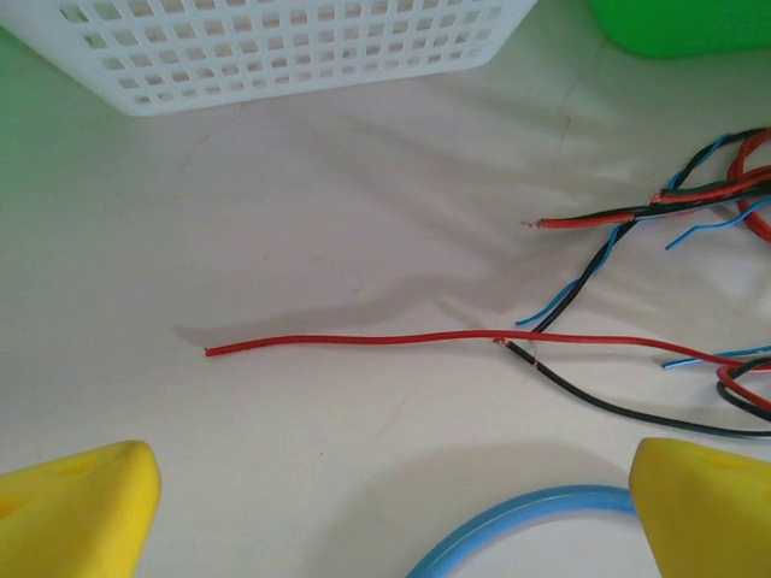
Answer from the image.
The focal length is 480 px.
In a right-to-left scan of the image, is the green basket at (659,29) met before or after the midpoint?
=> Before
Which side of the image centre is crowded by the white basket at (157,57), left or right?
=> Left
